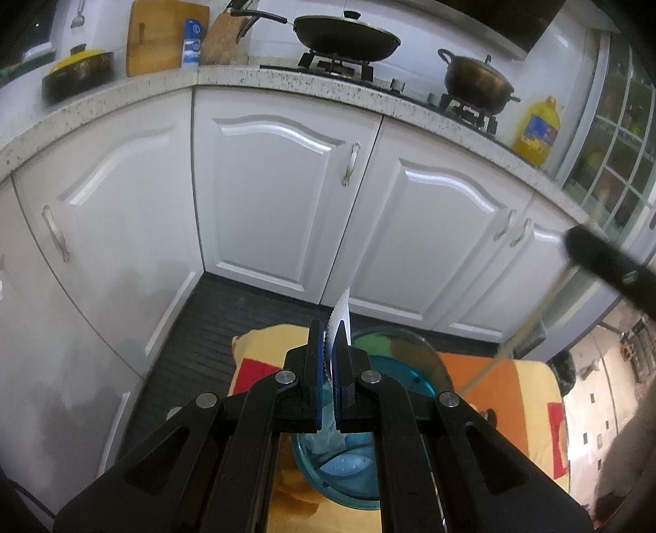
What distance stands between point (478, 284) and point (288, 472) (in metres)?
0.774

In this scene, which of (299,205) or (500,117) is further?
(500,117)

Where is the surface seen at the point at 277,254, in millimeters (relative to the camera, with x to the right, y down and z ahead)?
(-143, -44, 773)

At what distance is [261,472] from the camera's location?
0.041 metres

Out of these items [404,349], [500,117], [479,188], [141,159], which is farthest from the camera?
[500,117]

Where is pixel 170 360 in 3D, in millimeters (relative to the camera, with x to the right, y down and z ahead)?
(-497, 296, 672)

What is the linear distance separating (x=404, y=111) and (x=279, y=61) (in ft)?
2.435

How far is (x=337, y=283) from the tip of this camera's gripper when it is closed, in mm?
691

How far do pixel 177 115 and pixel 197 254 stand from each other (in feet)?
1.615

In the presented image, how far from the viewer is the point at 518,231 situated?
0.556 meters

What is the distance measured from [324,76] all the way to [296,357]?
0.550 metres

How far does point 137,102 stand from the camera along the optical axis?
0.285 meters

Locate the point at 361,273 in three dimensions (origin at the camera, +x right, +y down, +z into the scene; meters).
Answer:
(0.113, 0.015, 0.772)

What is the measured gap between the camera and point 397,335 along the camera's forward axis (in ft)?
0.536

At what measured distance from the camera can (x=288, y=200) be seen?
24.83 inches

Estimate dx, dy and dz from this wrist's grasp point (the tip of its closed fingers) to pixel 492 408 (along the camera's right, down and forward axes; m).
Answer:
(0.248, 0.172, 0.140)

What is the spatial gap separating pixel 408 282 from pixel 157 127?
799 mm

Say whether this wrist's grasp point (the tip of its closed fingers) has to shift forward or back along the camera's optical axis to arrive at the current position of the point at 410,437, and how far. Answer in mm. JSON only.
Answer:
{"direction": "back", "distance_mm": 80}

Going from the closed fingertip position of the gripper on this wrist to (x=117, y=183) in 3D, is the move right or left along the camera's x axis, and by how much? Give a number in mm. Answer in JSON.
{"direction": "left", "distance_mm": 384}

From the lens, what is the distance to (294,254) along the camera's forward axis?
2.495 ft

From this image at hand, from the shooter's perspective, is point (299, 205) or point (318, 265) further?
point (318, 265)

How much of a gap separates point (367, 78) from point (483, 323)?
0.984 metres

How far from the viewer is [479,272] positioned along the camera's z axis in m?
0.685

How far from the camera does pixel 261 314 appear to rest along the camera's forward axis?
34.90 inches

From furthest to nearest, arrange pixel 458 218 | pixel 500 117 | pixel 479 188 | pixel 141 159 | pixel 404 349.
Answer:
1. pixel 500 117
2. pixel 458 218
3. pixel 479 188
4. pixel 141 159
5. pixel 404 349

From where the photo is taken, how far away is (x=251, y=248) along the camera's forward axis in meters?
0.773

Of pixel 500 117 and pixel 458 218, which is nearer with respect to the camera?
pixel 458 218
